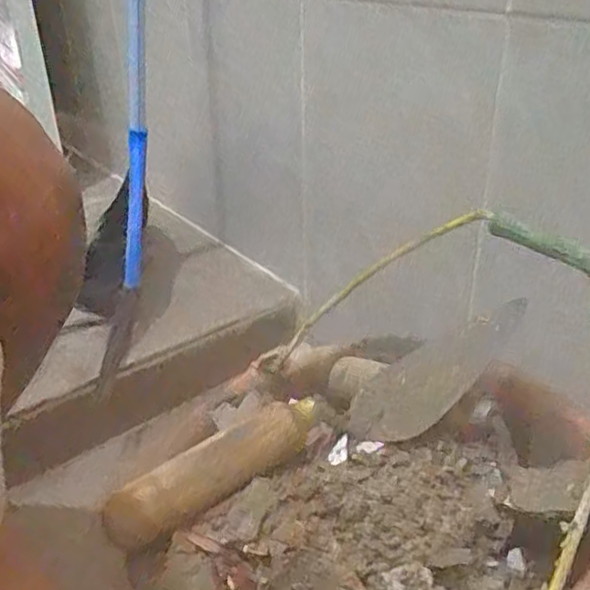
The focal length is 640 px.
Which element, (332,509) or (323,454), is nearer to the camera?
(332,509)

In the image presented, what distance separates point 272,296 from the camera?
833 millimetres

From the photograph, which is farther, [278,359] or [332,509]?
[278,359]

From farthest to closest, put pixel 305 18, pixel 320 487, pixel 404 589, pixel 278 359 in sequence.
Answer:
1. pixel 305 18
2. pixel 278 359
3. pixel 320 487
4. pixel 404 589

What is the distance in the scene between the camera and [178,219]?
41.26 inches

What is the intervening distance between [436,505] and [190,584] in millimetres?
135

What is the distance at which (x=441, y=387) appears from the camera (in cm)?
39.3

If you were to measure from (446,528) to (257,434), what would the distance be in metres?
0.112

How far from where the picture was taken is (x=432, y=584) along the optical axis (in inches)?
12.61

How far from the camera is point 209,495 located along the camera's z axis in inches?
13.56

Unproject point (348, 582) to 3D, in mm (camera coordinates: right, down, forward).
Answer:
(26, 143, 318)

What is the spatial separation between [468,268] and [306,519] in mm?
286

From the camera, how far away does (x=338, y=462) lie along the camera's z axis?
0.372 meters

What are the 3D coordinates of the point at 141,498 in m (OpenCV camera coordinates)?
(-0.081, 0.108, 0.340)

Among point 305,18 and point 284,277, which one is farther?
point 284,277

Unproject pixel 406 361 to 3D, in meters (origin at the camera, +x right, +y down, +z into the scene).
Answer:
(0.077, 0.046, 0.441)

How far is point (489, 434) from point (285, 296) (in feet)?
1.562

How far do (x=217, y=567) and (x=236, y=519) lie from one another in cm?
2.7

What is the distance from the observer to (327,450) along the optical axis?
0.378 m

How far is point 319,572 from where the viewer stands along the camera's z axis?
323mm

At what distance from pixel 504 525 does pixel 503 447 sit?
0.044 m

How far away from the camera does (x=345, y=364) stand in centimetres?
47.0

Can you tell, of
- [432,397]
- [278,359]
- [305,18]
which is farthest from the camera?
[305,18]
